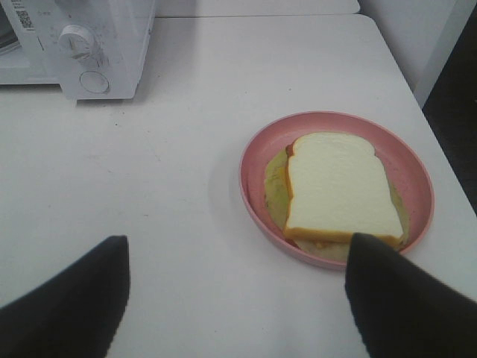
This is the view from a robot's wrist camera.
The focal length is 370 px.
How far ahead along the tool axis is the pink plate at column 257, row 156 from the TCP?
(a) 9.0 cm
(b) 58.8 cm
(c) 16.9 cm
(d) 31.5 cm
d
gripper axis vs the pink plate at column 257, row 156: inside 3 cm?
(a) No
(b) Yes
a
